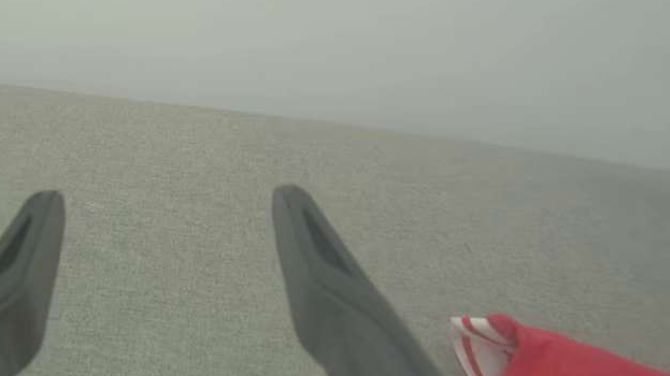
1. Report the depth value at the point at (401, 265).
Its depth is about 342 mm.
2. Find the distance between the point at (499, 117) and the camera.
The point at (499, 117) sits about 763 mm away.
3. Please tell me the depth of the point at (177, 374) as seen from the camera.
It's roughly 236 mm from the lens.
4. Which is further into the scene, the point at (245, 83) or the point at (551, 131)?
It would be the point at (551, 131).
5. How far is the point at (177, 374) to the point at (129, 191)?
Roughly 146 mm in a straight line.
